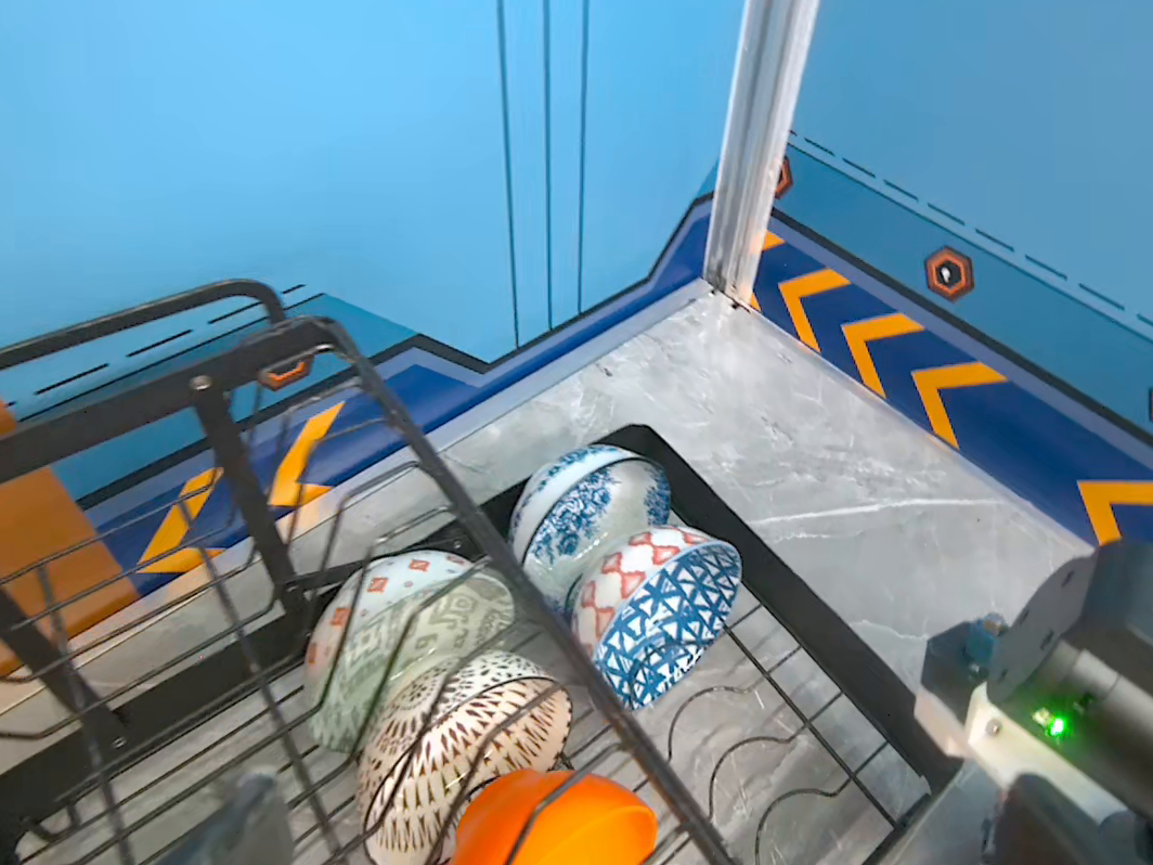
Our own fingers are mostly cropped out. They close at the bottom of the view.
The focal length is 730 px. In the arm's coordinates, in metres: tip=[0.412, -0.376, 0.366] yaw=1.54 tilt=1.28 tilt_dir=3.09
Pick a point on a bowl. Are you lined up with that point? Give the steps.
Bowl: at (583, 828)
Spot straight below the gripper: below the image
Offset right in the image ~ -0.001 m
Offset up in the image ~ 0.081 m
Image right, in the arm's axes = (cos(yaw), sin(yaw)) = (cos(1.54), sin(1.54)) = (0.031, 1.000)
Image up, in the arm's axes = (-sin(yaw), cos(yaw)) = (-1.000, 0.031)
Move = offset right * image right + offset up * image up = -0.001 * (0.031, 1.000) + 0.081 * (-1.000, 0.031) = (-0.081, 0.002) m
Target = tip + move = (0.412, -0.376) + (-0.081, 0.002) = (0.331, -0.374) m
Length of the move = sqrt((-0.081)**2 + 0.002**2) = 0.081 m
Lined up (within 0.02 m)? 0.081 >= 0.02, so no
